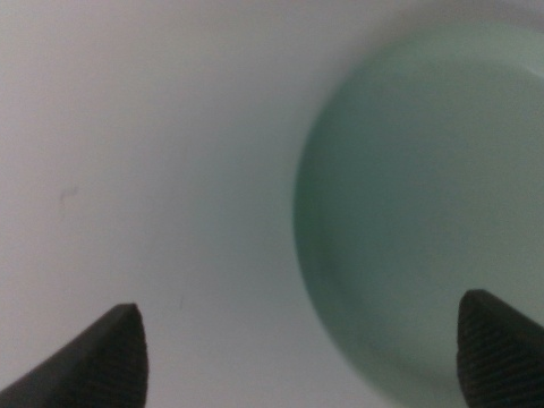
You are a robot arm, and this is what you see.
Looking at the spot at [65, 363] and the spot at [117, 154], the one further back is the spot at [117, 154].
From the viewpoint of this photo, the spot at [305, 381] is 24 centimetres away.
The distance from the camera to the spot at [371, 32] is 26 centimetres.
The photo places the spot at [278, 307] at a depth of 24 centimetres.
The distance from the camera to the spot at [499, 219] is 25 centimetres.
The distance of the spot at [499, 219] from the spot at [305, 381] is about 12 centimetres.
